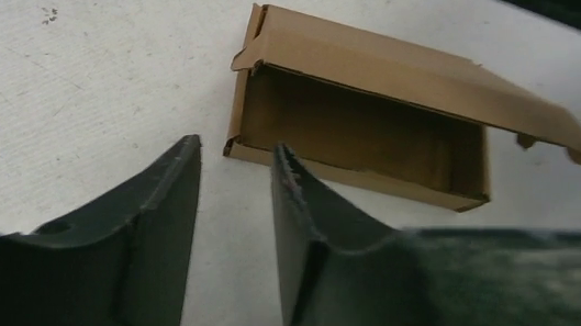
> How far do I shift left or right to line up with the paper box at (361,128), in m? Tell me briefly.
Roughly 0.067m right.
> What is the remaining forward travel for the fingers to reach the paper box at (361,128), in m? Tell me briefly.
Still 0.060m.
